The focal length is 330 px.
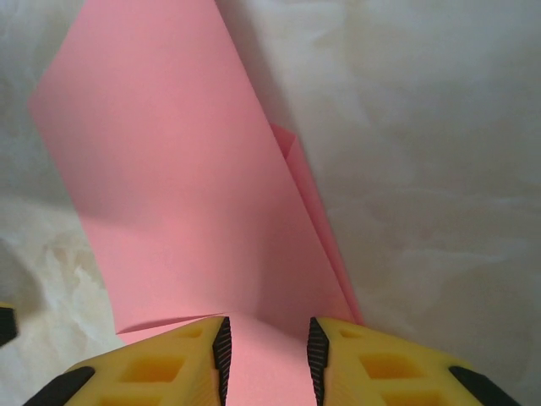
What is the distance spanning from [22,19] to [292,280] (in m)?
0.152

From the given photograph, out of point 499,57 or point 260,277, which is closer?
point 499,57

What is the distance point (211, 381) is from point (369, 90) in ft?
0.254

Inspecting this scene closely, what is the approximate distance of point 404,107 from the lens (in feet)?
0.248

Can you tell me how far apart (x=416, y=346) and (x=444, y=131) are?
0.047 metres

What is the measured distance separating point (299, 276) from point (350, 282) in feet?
0.047

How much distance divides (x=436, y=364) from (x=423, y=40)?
0.068 m

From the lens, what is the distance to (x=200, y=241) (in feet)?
0.356

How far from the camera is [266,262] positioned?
0.098 m

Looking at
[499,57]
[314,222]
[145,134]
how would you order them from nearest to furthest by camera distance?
[499,57]
[314,222]
[145,134]

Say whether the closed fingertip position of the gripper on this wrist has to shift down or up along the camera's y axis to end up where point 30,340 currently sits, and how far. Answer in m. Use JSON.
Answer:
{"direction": "down", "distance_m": 0.034}

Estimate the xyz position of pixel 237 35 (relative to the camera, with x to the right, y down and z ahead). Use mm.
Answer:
(-9, -48, 92)

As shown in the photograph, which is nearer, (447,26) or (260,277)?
(447,26)

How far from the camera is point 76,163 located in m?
0.133

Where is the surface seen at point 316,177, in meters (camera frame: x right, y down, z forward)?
(0.012, -0.008, 0.088)

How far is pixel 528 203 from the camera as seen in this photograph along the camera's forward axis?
0.222 ft

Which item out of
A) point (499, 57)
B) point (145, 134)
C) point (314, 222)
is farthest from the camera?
point (145, 134)

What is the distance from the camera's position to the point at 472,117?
70mm

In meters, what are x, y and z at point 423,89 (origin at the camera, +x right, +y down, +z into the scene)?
(0.034, -0.026, 0.073)

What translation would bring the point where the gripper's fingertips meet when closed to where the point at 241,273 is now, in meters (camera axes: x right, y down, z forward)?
(-0.010, -0.015, 0.010)

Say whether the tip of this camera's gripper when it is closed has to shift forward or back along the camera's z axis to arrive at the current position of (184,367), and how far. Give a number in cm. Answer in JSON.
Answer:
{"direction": "back", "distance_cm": 2.8}

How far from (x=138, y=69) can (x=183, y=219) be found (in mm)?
52

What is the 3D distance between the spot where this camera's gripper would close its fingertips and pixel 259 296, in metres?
0.012

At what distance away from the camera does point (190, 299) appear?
0.115m

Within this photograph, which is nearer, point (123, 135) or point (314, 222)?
point (314, 222)

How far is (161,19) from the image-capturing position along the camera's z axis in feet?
0.338

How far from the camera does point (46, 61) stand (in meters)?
0.133
